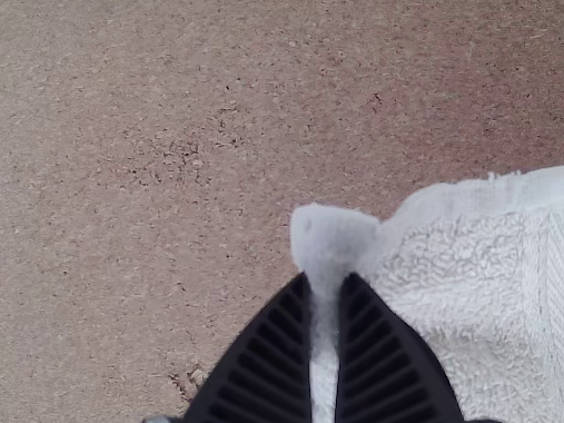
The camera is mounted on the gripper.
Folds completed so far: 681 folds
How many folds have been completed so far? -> 681 folds
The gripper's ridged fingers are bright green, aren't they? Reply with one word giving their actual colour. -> Black
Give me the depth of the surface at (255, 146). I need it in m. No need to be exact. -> 0.18
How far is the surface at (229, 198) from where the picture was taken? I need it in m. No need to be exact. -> 0.18
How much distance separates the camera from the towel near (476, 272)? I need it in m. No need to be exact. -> 0.16
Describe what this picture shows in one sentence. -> Two black ridged gripper fingers are at the edge of a white terry cloth lying on a speckled brown surface.
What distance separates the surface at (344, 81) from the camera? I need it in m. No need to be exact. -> 0.18
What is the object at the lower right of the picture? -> A white cloth
